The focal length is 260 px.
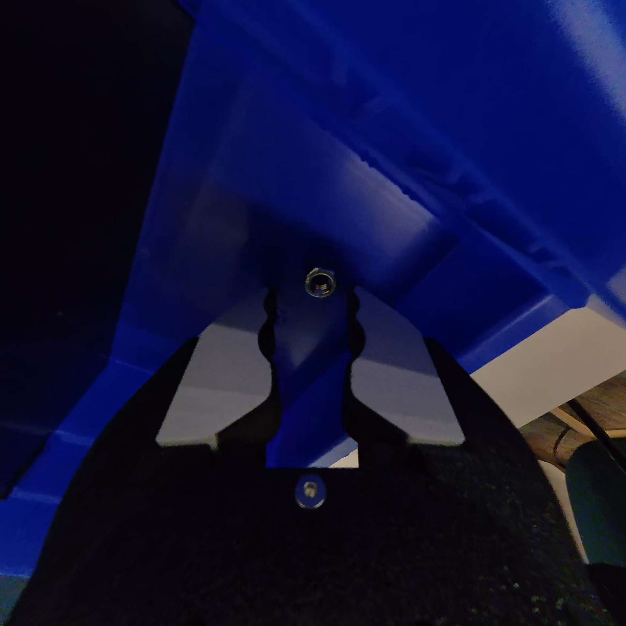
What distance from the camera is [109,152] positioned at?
0.261 feet

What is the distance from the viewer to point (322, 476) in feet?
0.171

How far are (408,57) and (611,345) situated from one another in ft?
0.769

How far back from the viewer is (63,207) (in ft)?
0.232

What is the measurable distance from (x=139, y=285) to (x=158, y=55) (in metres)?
0.099

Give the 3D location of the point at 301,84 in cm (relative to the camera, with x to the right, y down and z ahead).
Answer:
(-0.3, -6.6, 7.6)

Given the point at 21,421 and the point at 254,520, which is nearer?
the point at 254,520

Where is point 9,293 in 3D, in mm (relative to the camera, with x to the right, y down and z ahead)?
(-78, -5, 68)

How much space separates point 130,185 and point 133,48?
42 mm

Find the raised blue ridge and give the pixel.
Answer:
[389,210]

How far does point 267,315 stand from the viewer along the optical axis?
0.343 feet

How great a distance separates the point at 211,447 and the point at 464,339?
0.100 m

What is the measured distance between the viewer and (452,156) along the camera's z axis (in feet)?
0.137

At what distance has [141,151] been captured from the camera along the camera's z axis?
96mm

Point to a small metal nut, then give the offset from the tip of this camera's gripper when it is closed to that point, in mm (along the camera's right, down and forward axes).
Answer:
[319, 282], offset (4, -6, -6)

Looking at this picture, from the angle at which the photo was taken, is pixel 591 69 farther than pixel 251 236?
No

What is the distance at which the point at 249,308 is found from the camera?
0.110 metres

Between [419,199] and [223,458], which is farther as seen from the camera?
[419,199]

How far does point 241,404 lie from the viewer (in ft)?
0.231
